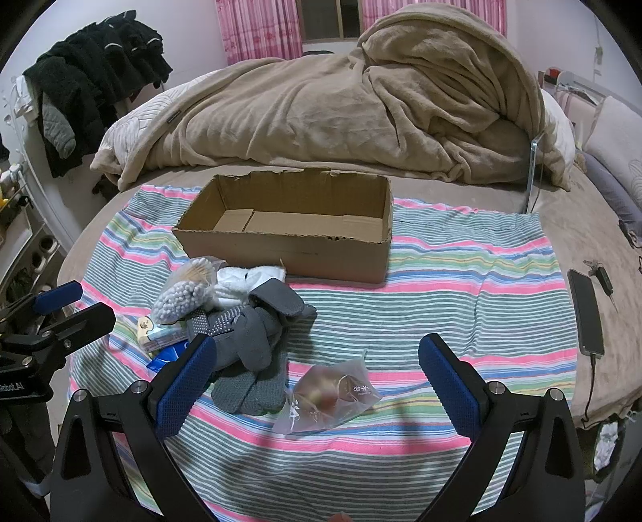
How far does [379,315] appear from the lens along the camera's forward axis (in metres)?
0.238

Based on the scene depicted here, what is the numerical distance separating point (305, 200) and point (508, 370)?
12.97 inches

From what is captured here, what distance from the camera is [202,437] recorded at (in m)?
0.152

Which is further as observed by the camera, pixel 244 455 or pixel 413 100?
pixel 413 100

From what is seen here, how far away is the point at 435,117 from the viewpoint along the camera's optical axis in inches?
15.24

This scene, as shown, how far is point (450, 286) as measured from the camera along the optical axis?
24.1 centimetres

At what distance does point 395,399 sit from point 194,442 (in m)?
0.172

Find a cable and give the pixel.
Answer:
(592, 375)

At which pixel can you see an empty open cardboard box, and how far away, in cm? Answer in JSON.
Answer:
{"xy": [297, 237], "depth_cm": 22.7}

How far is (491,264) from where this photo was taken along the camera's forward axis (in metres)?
0.264

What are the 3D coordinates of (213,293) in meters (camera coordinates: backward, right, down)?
(-0.236, -0.106, 0.031)

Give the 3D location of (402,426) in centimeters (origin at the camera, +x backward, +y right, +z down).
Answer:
(-14.8, 6.4, 12.2)

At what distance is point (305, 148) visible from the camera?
1.576 feet

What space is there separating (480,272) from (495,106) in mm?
400

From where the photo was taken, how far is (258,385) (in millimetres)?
196

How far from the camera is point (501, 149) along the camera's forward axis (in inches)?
14.99

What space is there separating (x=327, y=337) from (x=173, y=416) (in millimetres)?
178

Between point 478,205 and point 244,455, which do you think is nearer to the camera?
point 244,455

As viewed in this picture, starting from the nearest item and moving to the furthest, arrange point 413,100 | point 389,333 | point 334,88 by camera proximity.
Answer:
point 389,333 → point 413,100 → point 334,88
